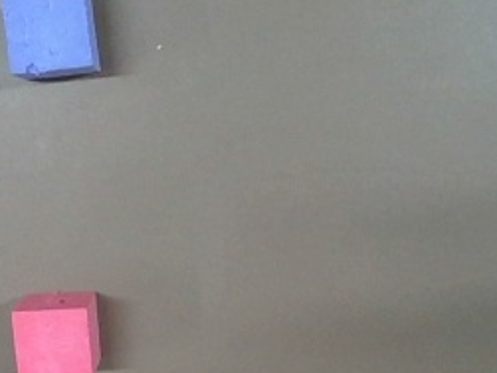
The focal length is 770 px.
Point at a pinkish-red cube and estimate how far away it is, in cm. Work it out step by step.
Position in the image: (56, 338)
Opposite edges: (14, 341), (99, 335)
Apparent size = √((99 - 14)² + (341 - 335)²) = 85 px
Actual size ≈ 6.7 cm
Depth = focal length · actual size / apparent size = 770 · 6.7 / 85 = 60.7 cm
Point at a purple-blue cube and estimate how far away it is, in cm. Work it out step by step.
Position in the image: (50, 32)
Opposite edges: (4, 38), (96, 26)
Apparent size = √((96 - 4)² + (38 - 26)²) = 93 px
Actual size ≈ 6.8 cm
Depth = focal length · actual size / apparent size = 770 · 6.8 / 93 = 56.3 cm
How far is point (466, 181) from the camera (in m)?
0.625
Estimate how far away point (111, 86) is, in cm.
62.2
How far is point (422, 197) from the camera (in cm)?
62.9
